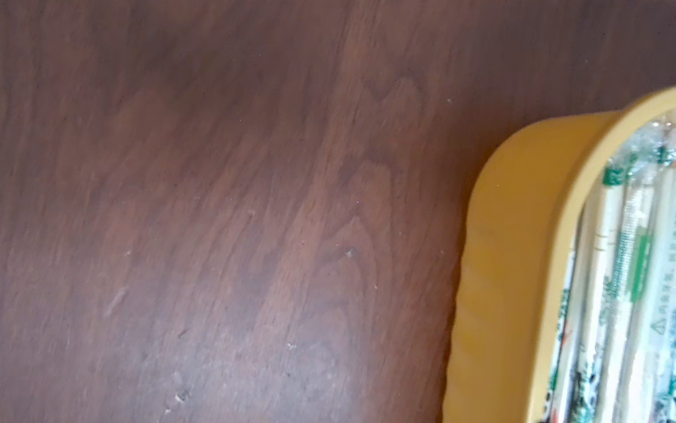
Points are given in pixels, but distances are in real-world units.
Please determine how far apart pixel (x=100, y=60) and pixel (x=578, y=179) are. No need to be exact.
about 15 centimeters

How far are pixel (x=604, y=67) and pixel (x=519, y=422) from each other? No need to be exact.
about 15 centimeters

Estimate the distance from the camera to pixel (x=225, y=270). No need to be exact.
about 17 centimeters

Has pixel (x=578, y=179) got more than 20 centimeters of space between it and the camera? Write 1 for yes and 0 for no.
0

If I'm looking through this camera, how far away is pixel (x=100, y=60)? No need to be exact.
about 14 centimeters

